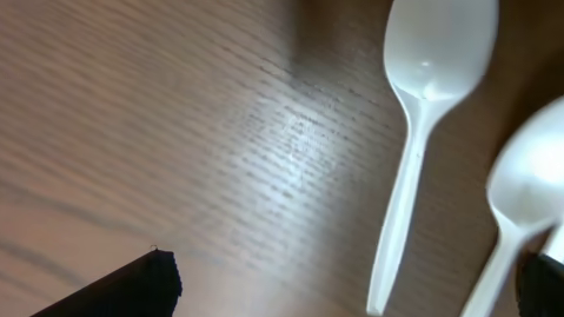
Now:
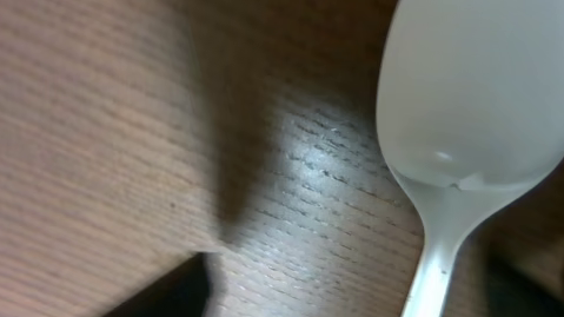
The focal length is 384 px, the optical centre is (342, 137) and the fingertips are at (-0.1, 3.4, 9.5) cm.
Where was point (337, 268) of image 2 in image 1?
[351, 164]
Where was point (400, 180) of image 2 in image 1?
[397, 92]
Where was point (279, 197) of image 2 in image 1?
[320, 108]
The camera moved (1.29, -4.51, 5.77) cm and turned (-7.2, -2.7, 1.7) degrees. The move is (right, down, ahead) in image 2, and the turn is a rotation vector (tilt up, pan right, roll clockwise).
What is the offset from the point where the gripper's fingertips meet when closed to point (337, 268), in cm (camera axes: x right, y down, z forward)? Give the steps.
Same point in image 1: (351, 164)
Lens distortion: small
Corrected for the turn = (351, 164) rotated by (7.2, 2.7, -1.7) degrees = (369, 115)
Disparity in y = 115 - 268 = -153 px
Pixels from centre = 115 - 137 = -22 px
Depth = (focal length * move down - pixels from centre * move ahead) / disparity = (384 * (-4.51) - (-22) * 5.77) / (-153) = (-1731.84 - (-126.94)) / (-153) = -1604.9 / (-153) = 10.5 cm
Right of the camera = (x - centre x) * depth / focal length = (337 - 342) * 10.5 / 384 = -0.1 cm
Down from the camera = (y - centre y) * depth / focal length = (268 - 137) * 10.5 / 384 = 3.6 cm
From the fingertips = (right, down, depth) - fingertips = (-0.1, 3.6, 10.5) - (-0.1, 3.4, 9.5) = (0.0, 0.2, 1.0) cm
Between the fingers? maybe
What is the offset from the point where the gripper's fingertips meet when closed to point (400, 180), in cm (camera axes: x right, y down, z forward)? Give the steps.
Same point in image 1: (397, 92)
Lens distortion: small
Corrected for the turn = (397, 92) rotated by (7.2, 2.7, -1.7) degrees = (415, 40)
Disparity in y = 40 - 180 = -140 px
Pixels from centre = 40 - 137 = -97 px
Depth = (focal length * move down - pixels from centre * move ahead) / disparity = (384 * (-4.51) - (-97) * 5.77) / (-140) = (-1731.84 - (-559.69)) / (-140) = -1172.15 / (-140) = 8.4 cm
Right of the camera = (x - centre x) * depth / focal length = (400 - 342) * 8.4 / 384 = 1.3 cm
Down from the camera = (y - centre y) * depth / focal length = (180 - 137) * 8.4 / 384 = 0.9 cm
From the fingertips = (right, down, depth) - fingertips = (1.3, 0.9, 8.4) - (-0.1, 3.4, 9.5) = (1.4, -2.5, -1.1) cm
Between the fingers? no
